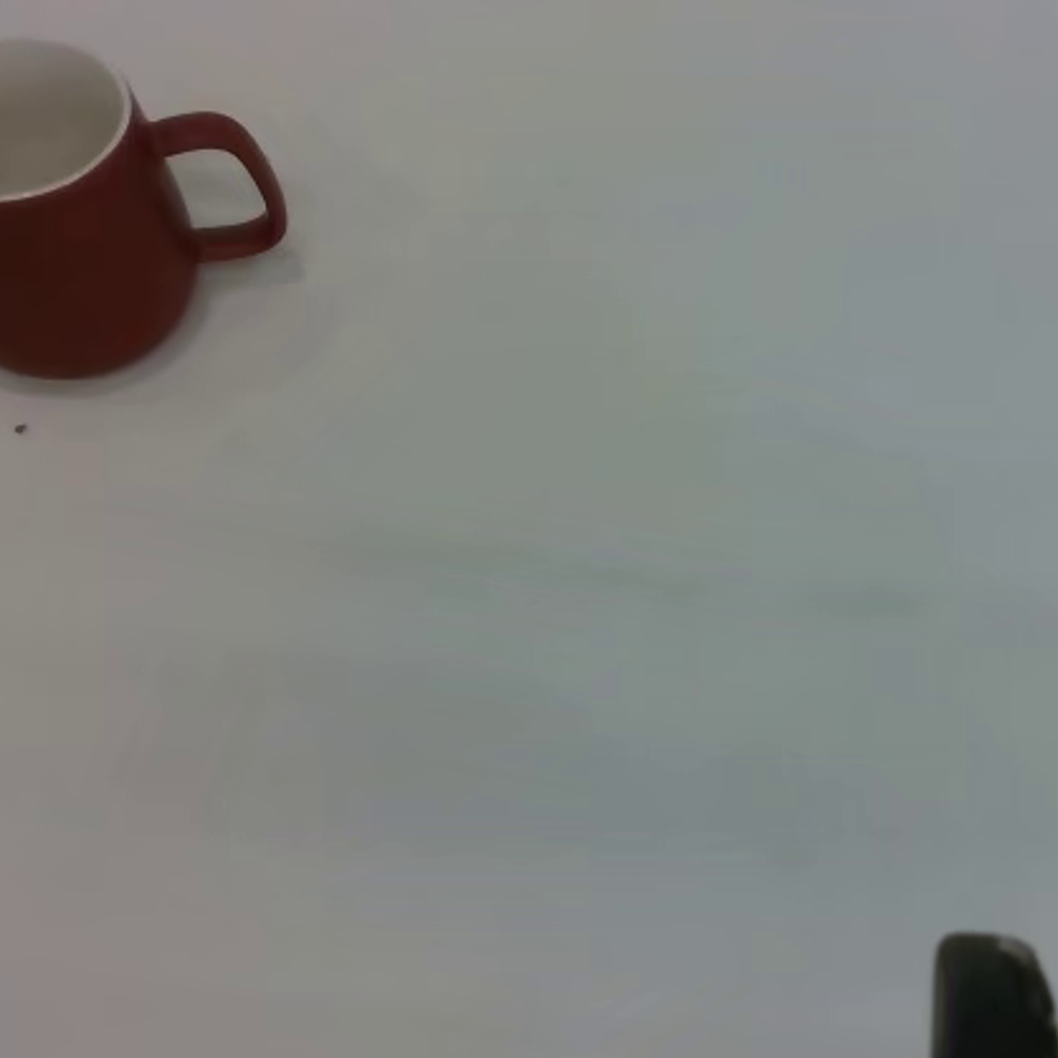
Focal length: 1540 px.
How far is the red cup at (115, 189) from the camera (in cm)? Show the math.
Actual size ~ 10.1 cm
Edges: (115, 72), (115, 370)
Apparent size = 370 - 72 = 298 px
Depth = focal length * actual size / apparent size = 1540 * 10.1 / 298 = 52.2 cm
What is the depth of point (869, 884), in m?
0.483
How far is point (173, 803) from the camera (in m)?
0.483
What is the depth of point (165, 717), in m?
0.497
